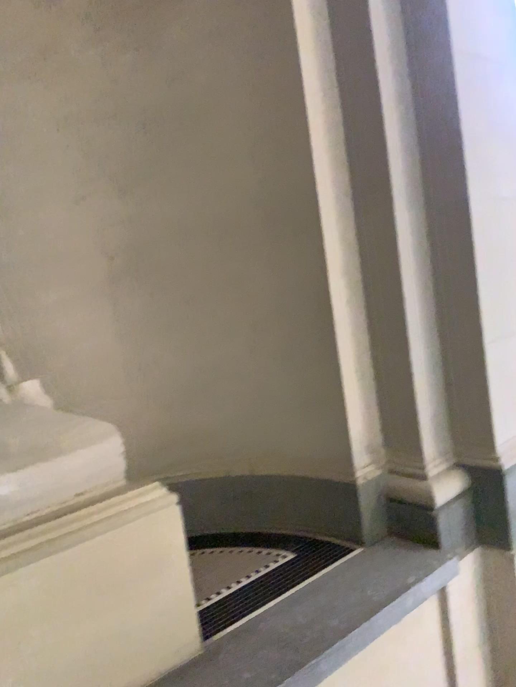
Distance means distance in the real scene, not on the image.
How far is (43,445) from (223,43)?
1.62m

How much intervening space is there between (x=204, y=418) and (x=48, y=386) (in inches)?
25.4

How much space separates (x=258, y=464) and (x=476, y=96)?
1632mm

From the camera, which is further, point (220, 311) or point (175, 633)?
point (220, 311)

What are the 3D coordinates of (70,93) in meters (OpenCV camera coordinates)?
(-0.75, -0.99, 2.30)

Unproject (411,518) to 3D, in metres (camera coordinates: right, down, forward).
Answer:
(0.56, 0.65, 2.11)

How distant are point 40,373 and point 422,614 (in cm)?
171

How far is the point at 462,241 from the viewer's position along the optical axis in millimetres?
2031

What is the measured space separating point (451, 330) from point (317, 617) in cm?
110

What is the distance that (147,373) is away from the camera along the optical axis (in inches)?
95.4

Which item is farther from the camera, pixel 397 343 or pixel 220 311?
pixel 220 311

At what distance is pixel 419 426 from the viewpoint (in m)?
2.10

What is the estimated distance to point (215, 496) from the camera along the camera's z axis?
7.94 feet

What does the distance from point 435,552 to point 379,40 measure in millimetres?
1812

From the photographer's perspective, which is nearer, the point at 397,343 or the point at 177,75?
the point at 397,343

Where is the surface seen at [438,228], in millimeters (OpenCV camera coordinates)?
(653, -414, 2096)

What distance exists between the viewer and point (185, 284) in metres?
2.37

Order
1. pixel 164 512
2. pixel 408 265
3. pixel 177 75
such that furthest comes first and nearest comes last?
pixel 177 75 > pixel 408 265 > pixel 164 512

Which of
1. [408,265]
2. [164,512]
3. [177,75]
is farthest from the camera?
[177,75]

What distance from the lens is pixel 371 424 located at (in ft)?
7.31

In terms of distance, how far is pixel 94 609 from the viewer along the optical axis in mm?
1431

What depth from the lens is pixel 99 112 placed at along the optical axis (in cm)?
231

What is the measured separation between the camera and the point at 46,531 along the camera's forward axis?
55.0 inches
